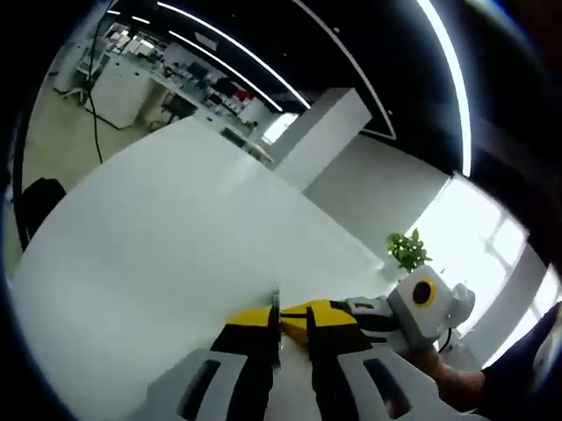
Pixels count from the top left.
how far apart point [148, 251] and point [350, 336]
[cm]
=> 13
Point [192, 336] to point [368, 96], how far, in cm?
=> 341
Of point [350, 336] and point [198, 117], is the latter farther from the camera?
=> yes
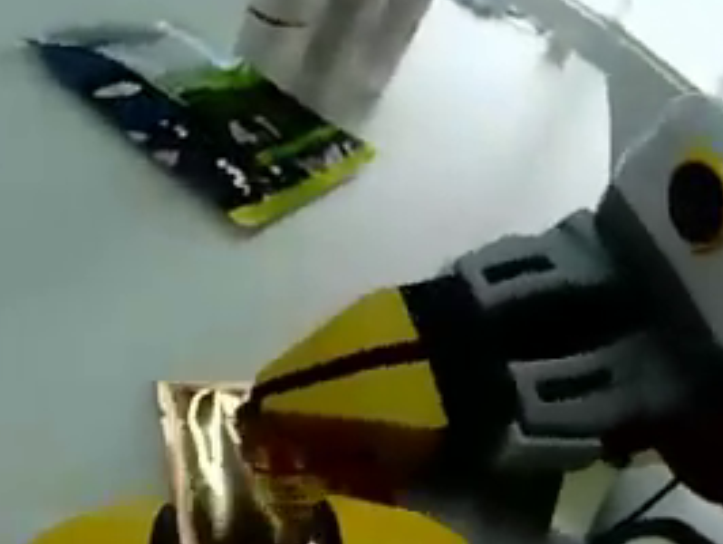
how far apart point [409, 273] and point [63, 311]
[cm]
=> 14
Point [199, 186] to point [390, 164], how far, in cm?
=> 13
Of point [390, 164] and point [199, 186], is the latter farther from the camera?
=> no
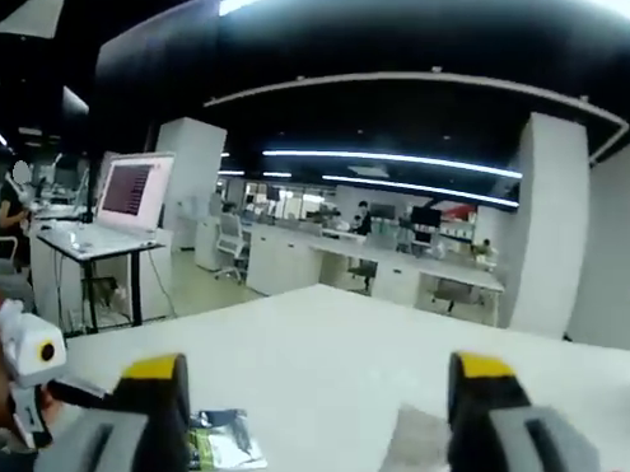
how far apart point [514, 361] and point [271, 43]
[cm]
=> 309
Point [368, 305] to point [350, 122], how far, in cm?
=> 360
Of point [271, 43] and point [514, 361], is the latter farther from the camera?
=> no
